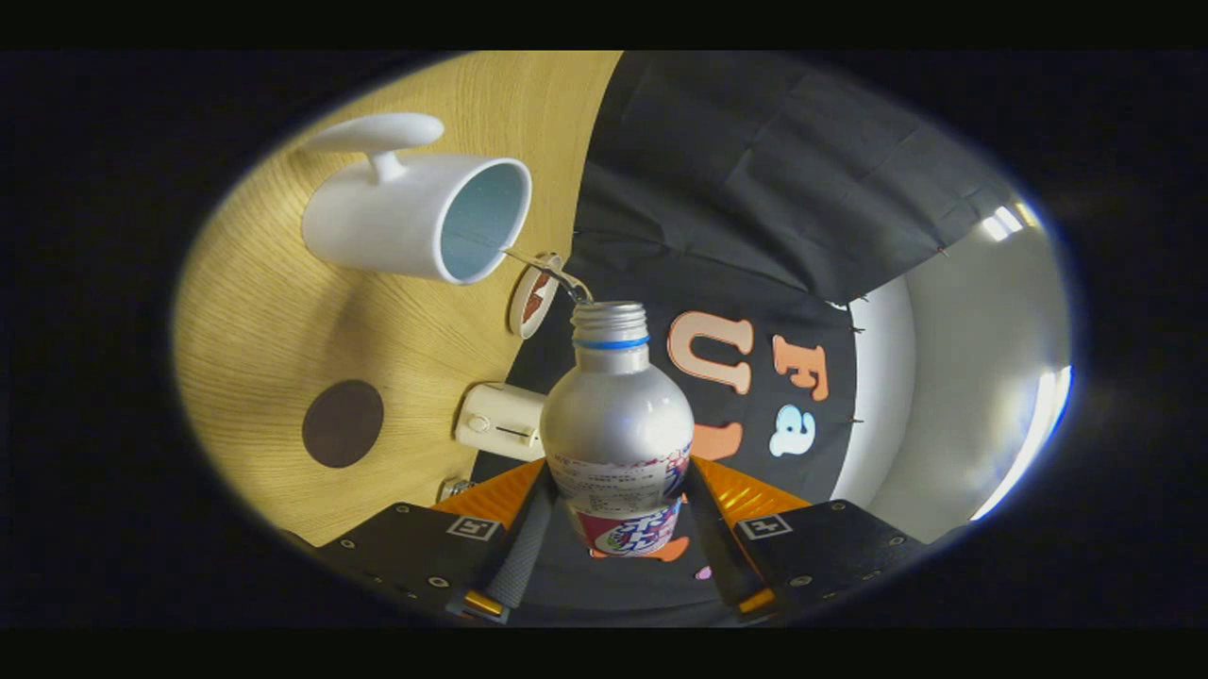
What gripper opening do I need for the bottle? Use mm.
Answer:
58 mm
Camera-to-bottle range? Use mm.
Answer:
102 mm
